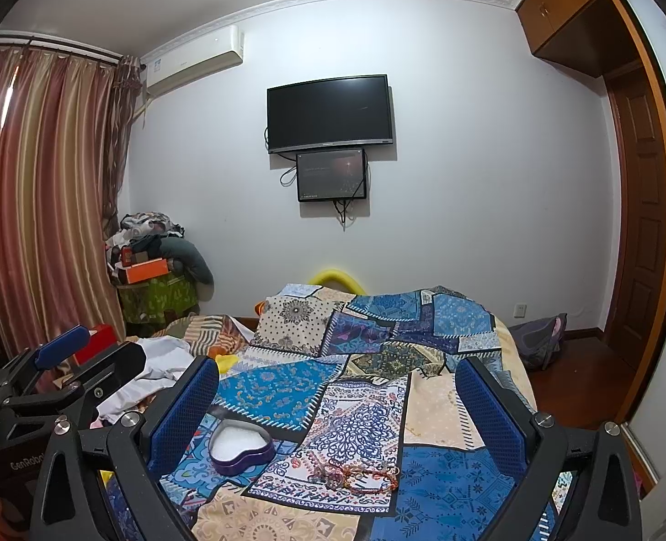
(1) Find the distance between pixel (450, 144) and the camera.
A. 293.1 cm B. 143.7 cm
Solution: B. 143.7 cm
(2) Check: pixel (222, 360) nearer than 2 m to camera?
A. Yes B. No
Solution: A. Yes
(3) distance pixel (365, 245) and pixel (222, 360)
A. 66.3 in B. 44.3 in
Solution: B. 44.3 in
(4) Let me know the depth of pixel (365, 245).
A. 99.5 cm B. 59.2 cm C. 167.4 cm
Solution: C. 167.4 cm
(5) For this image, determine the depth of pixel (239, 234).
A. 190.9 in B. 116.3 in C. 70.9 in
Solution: C. 70.9 in
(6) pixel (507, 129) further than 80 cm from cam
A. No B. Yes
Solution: B. Yes
